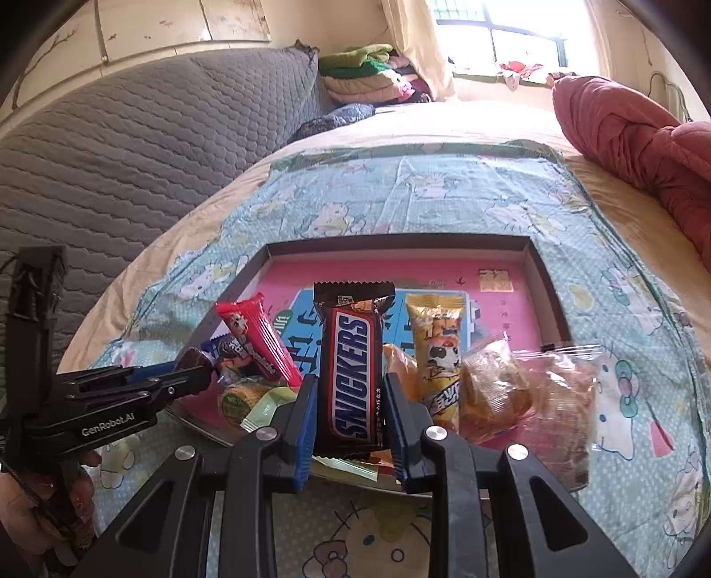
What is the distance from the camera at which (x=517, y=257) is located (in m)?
0.23

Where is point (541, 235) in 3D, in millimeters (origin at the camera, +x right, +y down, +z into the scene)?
(228, -91, 262)

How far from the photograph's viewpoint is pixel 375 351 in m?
0.11

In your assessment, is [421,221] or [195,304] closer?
[195,304]

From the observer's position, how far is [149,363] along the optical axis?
0.810 feet

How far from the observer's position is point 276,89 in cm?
89.7

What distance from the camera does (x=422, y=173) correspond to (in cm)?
43.3

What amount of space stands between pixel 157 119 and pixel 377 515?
92.6 centimetres

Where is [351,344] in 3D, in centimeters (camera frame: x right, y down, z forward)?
(0.0, 1.4, 11.6)

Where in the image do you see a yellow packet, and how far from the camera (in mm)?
[438,351], 146 mm

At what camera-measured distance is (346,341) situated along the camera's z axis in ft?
0.38

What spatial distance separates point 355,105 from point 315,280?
1.29m

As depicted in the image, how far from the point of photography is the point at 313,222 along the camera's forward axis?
38.9 centimetres

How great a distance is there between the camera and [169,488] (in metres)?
0.05

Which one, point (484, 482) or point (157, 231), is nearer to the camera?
point (484, 482)

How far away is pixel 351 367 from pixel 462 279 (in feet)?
0.56

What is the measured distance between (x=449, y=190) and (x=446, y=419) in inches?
14.17

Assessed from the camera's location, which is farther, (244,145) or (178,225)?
(244,145)
